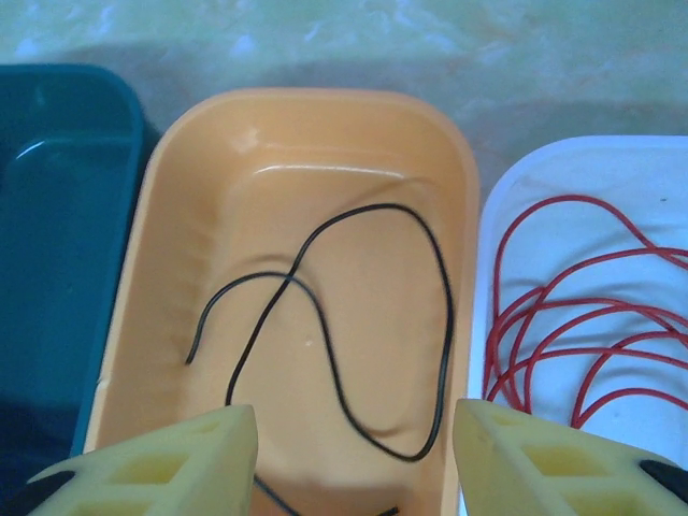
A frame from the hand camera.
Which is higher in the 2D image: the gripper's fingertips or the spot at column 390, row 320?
The spot at column 390, row 320
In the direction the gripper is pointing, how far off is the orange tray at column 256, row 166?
Approx. 0.192 m
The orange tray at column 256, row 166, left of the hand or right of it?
Left
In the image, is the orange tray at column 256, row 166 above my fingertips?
Yes
